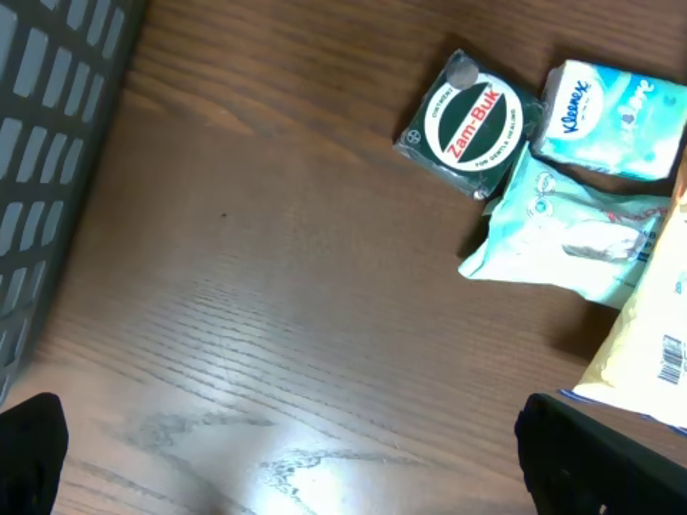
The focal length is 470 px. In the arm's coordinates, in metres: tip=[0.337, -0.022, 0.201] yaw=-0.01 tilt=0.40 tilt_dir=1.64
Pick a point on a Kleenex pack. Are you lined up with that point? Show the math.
Kleenex pack: pixel (616, 116)
Spot straight below the gripper: (296, 290)
Error right in the image ≈ 0.178 m
Error up in the image ≈ 0.105 m
Image right, in the arm's axes = (cos(yaw), sin(yaw)) = (cos(-0.01), sin(-0.01)) = (1.000, -0.010)
Image up, in the arm's axes = (-sin(yaw), cos(yaw)) = (0.010, 1.000)
Move = error right × image right + error up × image up = 0.178 × (1.000, -0.010) + 0.105 × (0.010, 1.000) = (0.179, 0.103) m
Goal = tip + move = (0.337, -0.022) + (0.179, 0.103) = (0.516, 0.081) m
Length of the move = √(0.179² + 0.103²) = 0.207 m
Lined up (within 0.02 m)? 0.207 ≥ 0.02, so no
